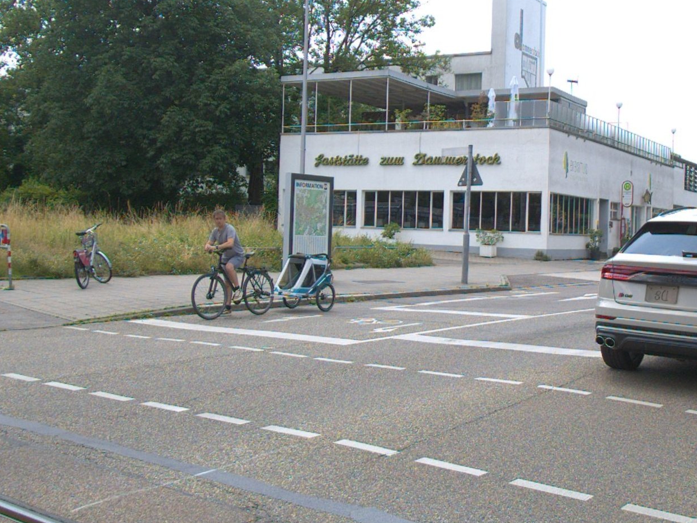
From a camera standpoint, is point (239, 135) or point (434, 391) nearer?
point (434, 391)

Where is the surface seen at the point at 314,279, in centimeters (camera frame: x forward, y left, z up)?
(1572, 57, -29)

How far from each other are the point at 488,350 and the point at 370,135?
94.7ft

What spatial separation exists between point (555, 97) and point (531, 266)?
13.0m

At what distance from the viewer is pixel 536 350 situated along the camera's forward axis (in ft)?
35.5

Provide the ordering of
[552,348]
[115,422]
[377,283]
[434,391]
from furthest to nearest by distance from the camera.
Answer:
[377,283] → [552,348] → [434,391] → [115,422]

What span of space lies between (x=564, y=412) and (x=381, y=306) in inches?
395

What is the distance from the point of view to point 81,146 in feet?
142

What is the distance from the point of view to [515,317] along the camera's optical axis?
1494 cm

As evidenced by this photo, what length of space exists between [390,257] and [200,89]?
1708 centimetres

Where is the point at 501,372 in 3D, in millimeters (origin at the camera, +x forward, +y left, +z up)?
(9271, -1561, -1081)

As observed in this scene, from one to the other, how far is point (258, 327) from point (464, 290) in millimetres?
9033

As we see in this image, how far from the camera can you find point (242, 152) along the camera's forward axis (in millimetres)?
44646

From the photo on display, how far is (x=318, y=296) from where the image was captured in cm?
1586

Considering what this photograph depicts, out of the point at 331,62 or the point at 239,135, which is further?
the point at 331,62

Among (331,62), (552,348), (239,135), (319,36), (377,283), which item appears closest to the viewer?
(552,348)

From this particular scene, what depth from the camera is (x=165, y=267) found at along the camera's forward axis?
2137cm

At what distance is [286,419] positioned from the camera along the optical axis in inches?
280

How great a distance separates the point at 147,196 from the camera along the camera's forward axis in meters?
46.2

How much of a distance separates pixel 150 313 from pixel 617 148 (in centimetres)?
3243

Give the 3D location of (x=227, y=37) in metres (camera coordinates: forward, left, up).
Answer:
(43.22, 5.73, 10.11)

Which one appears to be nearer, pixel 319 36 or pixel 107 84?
pixel 107 84

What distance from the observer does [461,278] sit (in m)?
24.6
